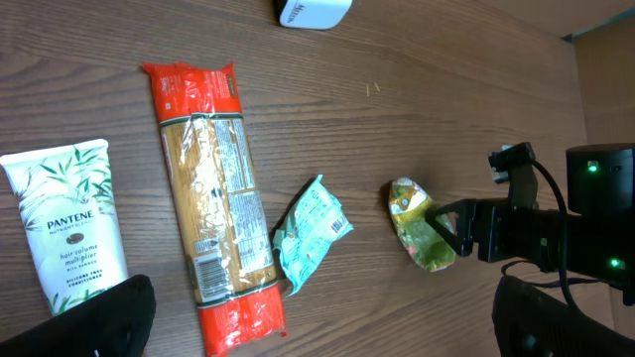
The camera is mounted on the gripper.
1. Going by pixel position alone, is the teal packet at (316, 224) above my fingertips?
Yes.
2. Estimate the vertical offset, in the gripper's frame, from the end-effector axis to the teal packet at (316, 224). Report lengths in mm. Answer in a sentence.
The up/down move of the end effector in its own frame that lines it up with the teal packet at (316, 224) is 140 mm down.
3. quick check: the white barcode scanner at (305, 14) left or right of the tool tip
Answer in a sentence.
In this image, the white barcode scanner at (305, 14) sits on the gripper's left.
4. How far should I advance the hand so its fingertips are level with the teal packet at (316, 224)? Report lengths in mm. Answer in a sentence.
For the fingertips to be even with the teal packet at (316, 224), the arm must advance 243 mm.
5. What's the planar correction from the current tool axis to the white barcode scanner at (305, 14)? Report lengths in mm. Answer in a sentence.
In the gripper frame, pointing the fingers straight at the white barcode scanner at (305, 14) calls for a shift of 17 mm to the left and 81 mm up.
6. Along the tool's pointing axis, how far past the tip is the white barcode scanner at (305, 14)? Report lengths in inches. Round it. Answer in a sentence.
The white barcode scanner at (305, 14) lies ahead of the gripper tips, along the gripper axis, by 15 in.
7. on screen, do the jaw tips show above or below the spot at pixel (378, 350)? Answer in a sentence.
The jaw tips appear above the spot at pixel (378, 350) in the camera image.
